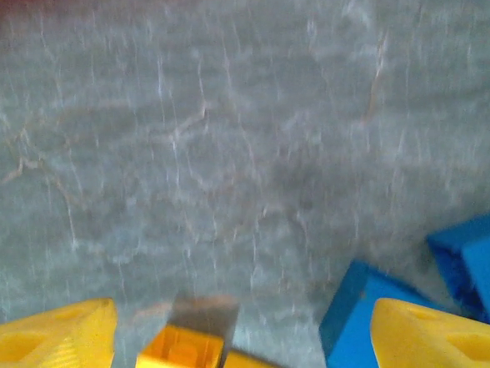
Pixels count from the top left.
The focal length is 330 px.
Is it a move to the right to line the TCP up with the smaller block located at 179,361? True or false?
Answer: False.
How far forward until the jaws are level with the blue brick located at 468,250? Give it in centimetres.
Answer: 2.8cm.
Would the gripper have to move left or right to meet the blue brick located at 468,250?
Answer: Right.
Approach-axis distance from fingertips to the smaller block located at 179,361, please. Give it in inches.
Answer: 0.9in.
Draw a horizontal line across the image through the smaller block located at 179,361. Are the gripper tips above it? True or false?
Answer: True.
